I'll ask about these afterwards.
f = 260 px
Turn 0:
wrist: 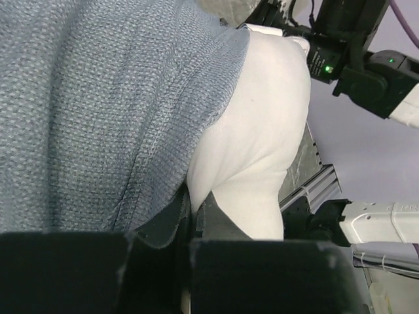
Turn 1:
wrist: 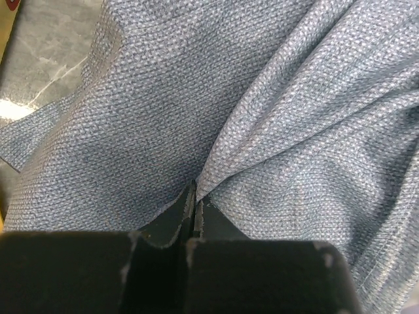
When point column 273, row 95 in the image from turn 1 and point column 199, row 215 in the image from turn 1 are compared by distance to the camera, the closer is point column 199, row 215 in the image from turn 1.
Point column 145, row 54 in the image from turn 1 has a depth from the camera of 0.133 m.
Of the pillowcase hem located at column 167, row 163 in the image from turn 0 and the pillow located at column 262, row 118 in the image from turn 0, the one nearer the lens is the pillowcase hem.
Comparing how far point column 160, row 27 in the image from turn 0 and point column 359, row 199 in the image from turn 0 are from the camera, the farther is point column 359, row 199 in the image from turn 0.
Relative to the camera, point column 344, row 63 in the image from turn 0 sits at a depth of 0.321 m.
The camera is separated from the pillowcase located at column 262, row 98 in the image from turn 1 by 0.134 m.
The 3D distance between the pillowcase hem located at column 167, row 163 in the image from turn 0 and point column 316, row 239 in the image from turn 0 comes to 0.449 m.
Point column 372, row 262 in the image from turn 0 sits 0.701 m from the camera.
